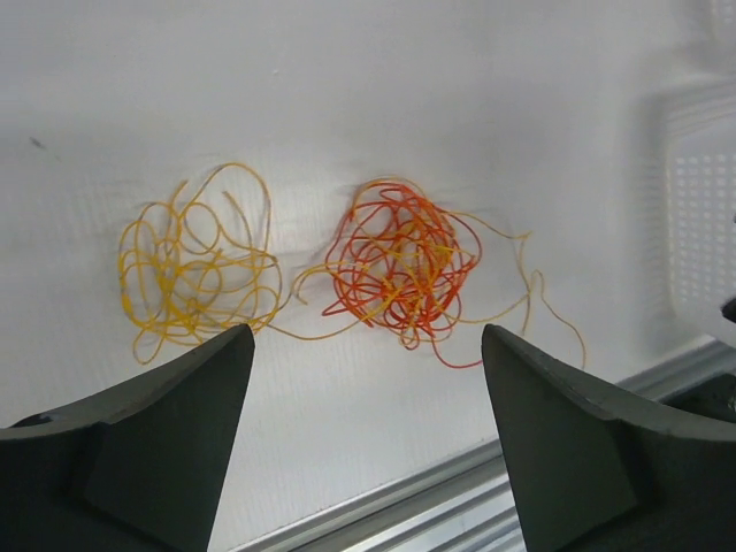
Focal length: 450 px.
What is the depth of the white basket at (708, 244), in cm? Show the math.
True size ≈ 24.5 cm
Edge pixels: (700, 90), (700, 328)
Size in the image = 328 − 90 = 238 px
Distance from the camera = focal length × true size ÷ size in the image = 450 × 24.5 ÷ 238 = 46.3 cm
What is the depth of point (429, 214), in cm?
33.1
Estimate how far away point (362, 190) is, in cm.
30.7
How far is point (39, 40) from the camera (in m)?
0.220
